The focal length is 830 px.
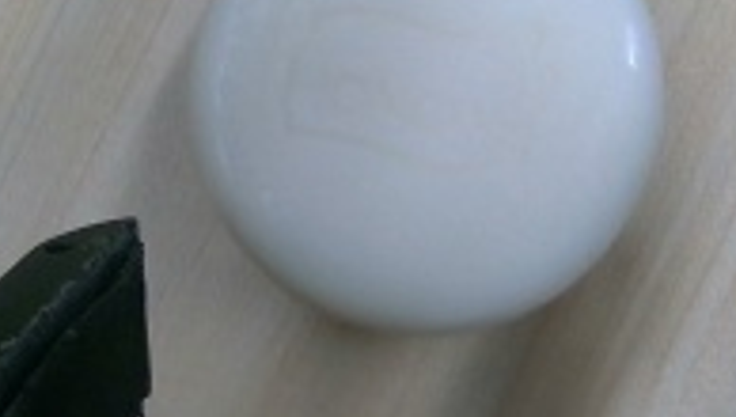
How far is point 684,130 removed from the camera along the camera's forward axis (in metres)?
0.14

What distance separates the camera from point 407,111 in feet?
0.35

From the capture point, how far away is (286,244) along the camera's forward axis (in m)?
0.11

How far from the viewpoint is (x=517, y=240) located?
0.11 metres

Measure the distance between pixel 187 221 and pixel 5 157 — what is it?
35 mm

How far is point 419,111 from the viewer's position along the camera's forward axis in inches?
4.19

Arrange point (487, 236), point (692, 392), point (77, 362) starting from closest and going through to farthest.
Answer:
point (77, 362) < point (487, 236) < point (692, 392)

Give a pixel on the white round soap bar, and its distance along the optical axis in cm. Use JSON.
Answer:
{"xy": [430, 92], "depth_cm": 10.6}

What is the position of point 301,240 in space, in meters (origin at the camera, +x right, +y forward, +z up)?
(-0.009, 0.108, -0.004)

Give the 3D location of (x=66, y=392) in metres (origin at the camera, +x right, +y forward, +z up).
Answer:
(-0.027, 0.074, -0.017)

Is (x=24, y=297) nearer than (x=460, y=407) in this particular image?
Yes

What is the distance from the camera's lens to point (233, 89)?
0.11 metres

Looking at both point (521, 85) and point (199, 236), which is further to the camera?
point (199, 236)

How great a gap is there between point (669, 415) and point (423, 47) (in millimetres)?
77

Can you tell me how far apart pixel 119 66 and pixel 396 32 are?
0.06 m

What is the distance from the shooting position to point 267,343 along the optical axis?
14.3 cm

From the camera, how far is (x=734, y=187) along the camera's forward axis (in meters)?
0.14
